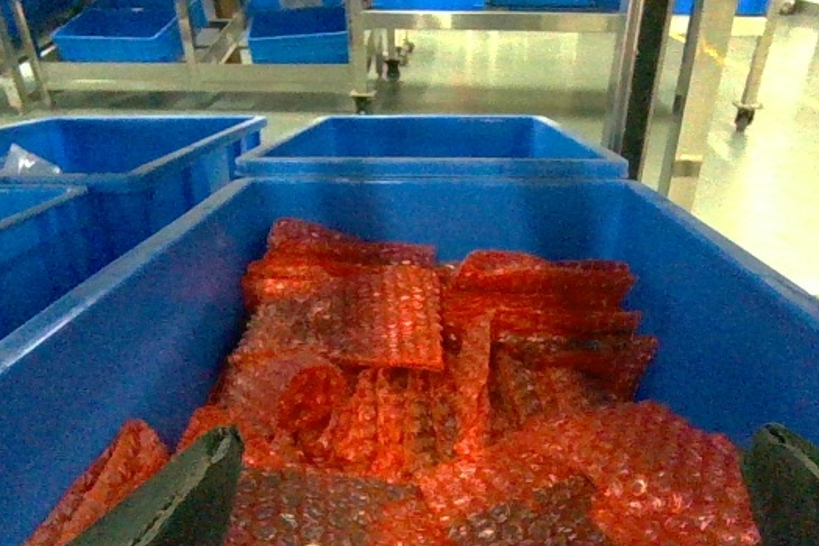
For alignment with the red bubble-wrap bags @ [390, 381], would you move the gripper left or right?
left
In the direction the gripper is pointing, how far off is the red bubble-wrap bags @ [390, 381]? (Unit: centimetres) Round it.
roughly 23 centimetres
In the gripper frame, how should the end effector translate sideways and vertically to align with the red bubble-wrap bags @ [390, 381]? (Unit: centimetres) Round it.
left by 4 centimetres, down by 16 centimetres
